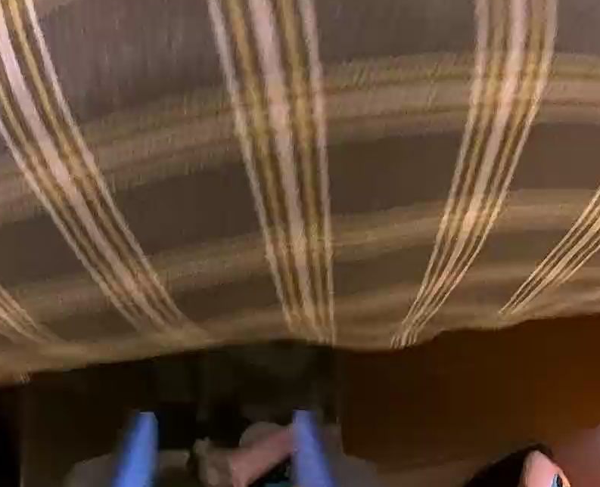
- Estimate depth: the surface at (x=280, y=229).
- 0.10 m from the camera.
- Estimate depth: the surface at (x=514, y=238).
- 0.11 m from the camera.
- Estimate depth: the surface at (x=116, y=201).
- 0.08 m from the camera.
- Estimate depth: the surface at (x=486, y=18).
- 0.06 m from the camera.
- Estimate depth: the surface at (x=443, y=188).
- 0.09 m from the camera.
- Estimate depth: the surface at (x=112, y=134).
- 0.07 m from the camera.
